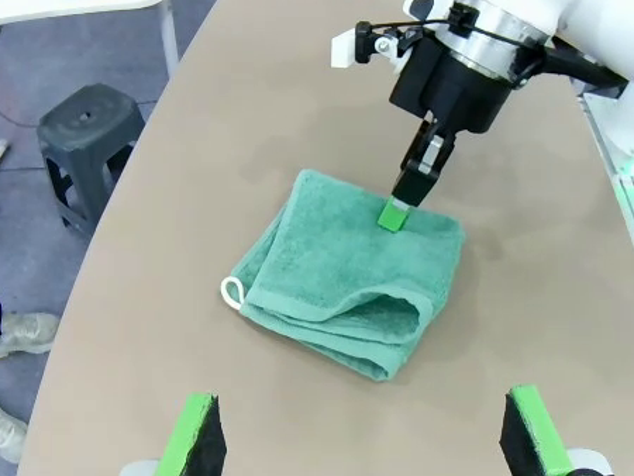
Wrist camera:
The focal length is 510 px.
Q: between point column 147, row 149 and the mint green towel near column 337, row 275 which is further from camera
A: point column 147, row 149
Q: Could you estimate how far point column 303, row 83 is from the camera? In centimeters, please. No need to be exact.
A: ~67 centimeters
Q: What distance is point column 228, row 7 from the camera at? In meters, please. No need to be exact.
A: ~0.83 meters
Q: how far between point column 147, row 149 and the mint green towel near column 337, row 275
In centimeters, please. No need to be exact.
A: ~29 centimeters
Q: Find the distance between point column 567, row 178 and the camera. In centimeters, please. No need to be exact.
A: ~57 centimeters
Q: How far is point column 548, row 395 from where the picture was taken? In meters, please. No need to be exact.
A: ~0.40 meters
